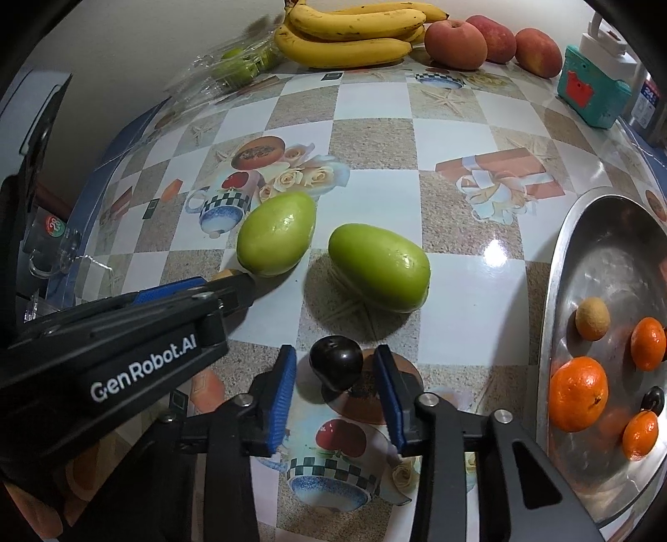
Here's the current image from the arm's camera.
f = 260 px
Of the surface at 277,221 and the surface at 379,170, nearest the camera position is the surface at 277,221.
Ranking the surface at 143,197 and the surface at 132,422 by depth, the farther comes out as the surface at 143,197.
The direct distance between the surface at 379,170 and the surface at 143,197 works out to 0.27 m.
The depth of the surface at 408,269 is 0.10 m.
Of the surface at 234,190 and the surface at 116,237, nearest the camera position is the surface at 234,190.
